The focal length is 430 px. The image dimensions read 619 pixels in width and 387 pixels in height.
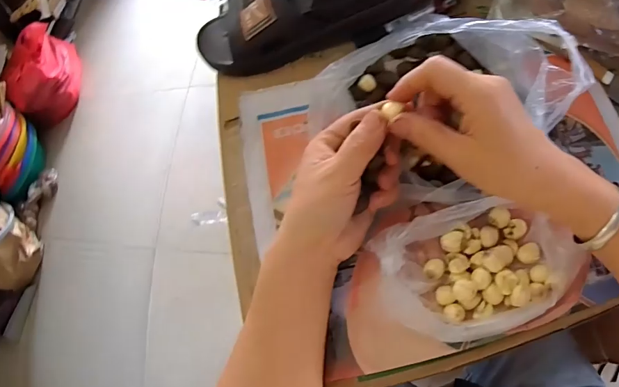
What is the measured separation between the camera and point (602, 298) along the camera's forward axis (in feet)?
0.928

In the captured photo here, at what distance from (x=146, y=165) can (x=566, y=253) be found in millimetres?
1344

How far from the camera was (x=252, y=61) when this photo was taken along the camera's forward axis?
441 mm

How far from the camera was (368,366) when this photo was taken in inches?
12.59

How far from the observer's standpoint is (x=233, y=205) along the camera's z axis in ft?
1.351

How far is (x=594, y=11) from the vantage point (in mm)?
309

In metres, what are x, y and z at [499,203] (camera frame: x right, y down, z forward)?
(0.151, 0.009, 0.318)

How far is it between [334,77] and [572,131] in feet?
0.733

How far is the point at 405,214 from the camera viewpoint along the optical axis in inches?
13.88

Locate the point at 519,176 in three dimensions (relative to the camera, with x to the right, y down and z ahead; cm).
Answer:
(13.1, -0.9, 24.6)

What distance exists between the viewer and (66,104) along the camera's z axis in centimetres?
149.9

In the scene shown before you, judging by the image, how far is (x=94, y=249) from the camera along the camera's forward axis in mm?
1262

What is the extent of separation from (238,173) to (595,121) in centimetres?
34.4

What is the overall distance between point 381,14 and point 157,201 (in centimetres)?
109.7

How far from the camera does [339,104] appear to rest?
1.195 feet

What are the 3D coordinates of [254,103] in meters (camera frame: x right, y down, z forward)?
(-0.057, -0.089, 0.419)
